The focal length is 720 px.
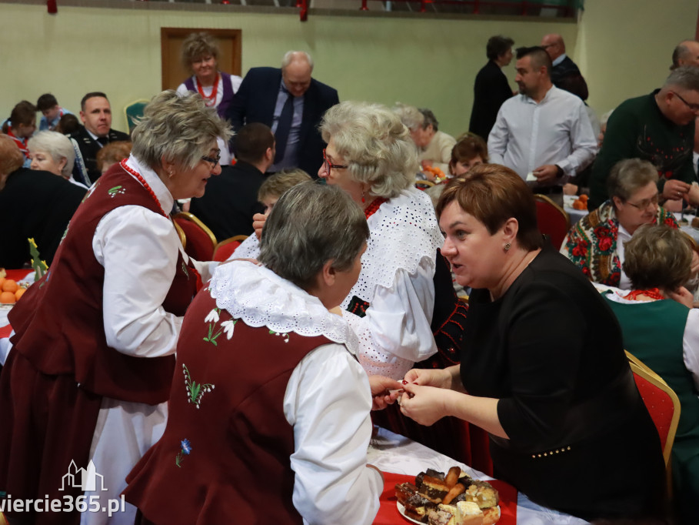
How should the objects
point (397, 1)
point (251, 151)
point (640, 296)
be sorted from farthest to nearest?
point (397, 1)
point (251, 151)
point (640, 296)

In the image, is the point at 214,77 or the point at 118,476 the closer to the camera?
the point at 118,476

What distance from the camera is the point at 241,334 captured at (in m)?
1.43

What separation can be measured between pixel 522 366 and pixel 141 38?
7330mm

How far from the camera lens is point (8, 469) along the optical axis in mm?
2306

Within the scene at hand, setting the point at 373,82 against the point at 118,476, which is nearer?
the point at 118,476

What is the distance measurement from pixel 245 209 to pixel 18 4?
493 cm

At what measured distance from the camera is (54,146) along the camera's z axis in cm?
399

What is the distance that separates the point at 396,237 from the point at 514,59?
27.1 ft

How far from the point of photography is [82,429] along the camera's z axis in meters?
2.22

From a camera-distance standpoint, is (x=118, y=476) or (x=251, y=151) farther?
(x=251, y=151)

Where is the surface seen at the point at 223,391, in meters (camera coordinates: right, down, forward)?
(-0.25, 0.26, 1.43)

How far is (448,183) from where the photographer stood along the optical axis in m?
1.89

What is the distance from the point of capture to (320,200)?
58.7 inches

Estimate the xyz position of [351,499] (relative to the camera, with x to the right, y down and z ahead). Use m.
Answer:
(0.00, 0.45, 1.37)

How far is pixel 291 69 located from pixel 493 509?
4146 millimetres

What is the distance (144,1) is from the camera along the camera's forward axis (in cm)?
780

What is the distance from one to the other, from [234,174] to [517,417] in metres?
2.89

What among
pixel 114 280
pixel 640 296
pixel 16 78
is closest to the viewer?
pixel 114 280

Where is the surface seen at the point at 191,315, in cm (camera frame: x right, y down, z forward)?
(-34, 11, 156)

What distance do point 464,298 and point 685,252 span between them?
1060 millimetres

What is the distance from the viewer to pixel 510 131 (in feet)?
18.7

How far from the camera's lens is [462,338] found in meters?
2.16
